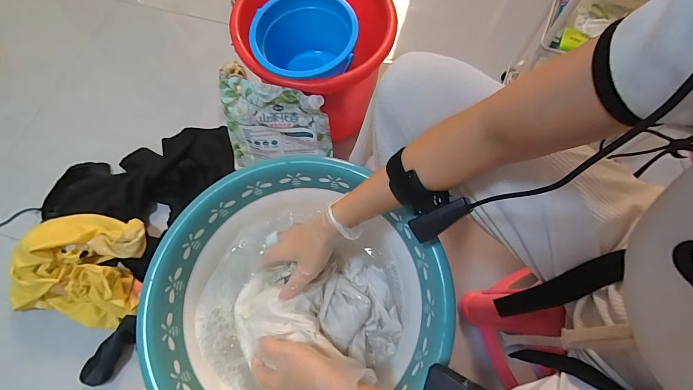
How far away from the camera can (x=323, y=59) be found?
2.571ft

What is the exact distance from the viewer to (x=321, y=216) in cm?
41.9

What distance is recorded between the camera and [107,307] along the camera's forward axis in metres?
0.72

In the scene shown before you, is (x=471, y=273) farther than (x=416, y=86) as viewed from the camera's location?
Yes

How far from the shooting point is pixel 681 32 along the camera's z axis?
18.5cm

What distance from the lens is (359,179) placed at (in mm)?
473

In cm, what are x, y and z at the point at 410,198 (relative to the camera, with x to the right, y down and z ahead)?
(7.1, 0.4, 37.2)

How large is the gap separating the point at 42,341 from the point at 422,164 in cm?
95.5

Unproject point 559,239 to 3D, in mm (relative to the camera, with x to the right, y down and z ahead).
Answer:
(262, 54, 415)

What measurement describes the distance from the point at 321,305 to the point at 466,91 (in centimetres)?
33.3

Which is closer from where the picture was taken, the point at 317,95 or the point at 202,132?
the point at 317,95

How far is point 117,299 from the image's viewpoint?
70.9cm

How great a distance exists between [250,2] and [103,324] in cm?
75.7

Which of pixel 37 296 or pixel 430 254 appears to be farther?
pixel 37 296

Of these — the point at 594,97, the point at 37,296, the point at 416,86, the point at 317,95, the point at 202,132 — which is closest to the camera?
the point at 594,97

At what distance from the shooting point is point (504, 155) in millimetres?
327

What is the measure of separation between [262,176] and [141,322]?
229mm

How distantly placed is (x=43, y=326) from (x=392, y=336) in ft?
2.71

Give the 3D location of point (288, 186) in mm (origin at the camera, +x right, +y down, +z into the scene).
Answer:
(-85, -12, 498)

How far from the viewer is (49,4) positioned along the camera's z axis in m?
1.31

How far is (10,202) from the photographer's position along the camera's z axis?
1384 millimetres

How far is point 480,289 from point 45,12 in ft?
6.29

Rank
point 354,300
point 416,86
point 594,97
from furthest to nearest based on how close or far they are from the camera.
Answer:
point 354,300, point 416,86, point 594,97
